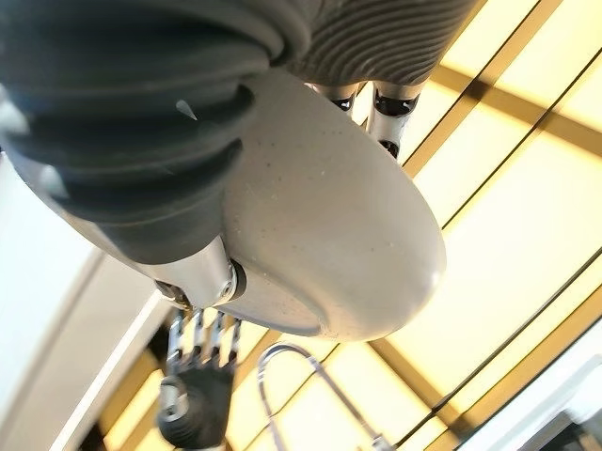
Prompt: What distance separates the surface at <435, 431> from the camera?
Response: 58.9 centimeters

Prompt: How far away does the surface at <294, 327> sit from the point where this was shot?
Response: 16.7 centimeters

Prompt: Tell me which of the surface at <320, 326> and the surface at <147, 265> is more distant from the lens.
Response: the surface at <320, 326>

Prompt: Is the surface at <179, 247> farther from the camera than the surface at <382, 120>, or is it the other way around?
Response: the surface at <382, 120>

